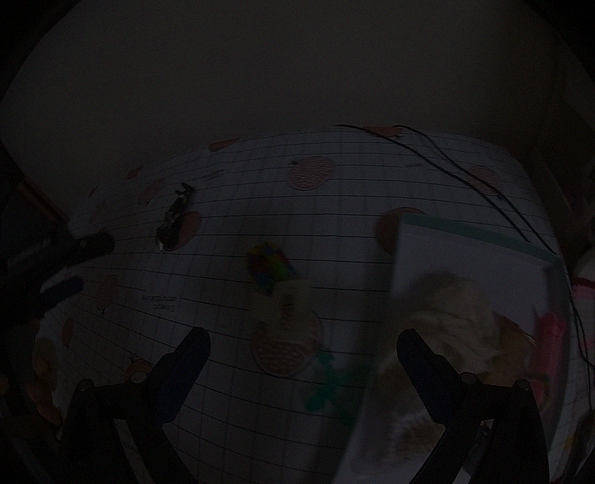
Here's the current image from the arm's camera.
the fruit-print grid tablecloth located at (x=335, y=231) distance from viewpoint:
24.4 cm
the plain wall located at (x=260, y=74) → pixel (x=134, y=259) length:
37.6 cm
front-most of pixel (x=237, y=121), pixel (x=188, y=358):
Pixel (x=188, y=358)
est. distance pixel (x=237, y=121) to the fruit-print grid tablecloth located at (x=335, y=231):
32.9 cm
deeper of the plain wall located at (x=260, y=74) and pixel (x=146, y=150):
Pixel (x=146, y=150)
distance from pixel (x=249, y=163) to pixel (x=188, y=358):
32.1 cm
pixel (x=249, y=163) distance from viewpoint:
33.3 cm
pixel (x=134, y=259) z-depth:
29.5 cm
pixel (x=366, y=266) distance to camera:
21.8 cm
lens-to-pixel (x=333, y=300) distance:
21.0 cm
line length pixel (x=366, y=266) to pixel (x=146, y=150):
60.1 cm
